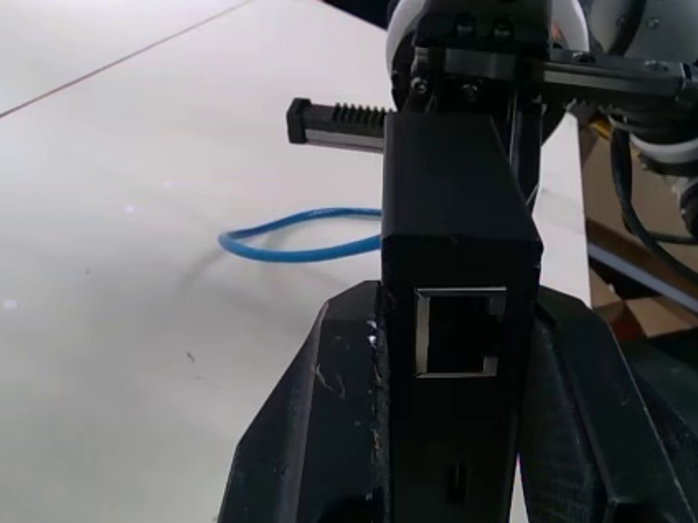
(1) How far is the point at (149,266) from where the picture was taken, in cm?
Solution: About 31.0 centimeters from the camera.
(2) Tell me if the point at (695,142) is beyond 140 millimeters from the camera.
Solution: yes
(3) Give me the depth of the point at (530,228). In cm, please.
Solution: Maybe 8.3 centimeters.
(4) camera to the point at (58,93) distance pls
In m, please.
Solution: 0.395 meters from the camera.
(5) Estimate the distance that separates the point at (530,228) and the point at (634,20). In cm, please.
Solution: Close to 19.3 centimeters.
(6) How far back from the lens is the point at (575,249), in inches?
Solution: Approximately 18.6 inches.
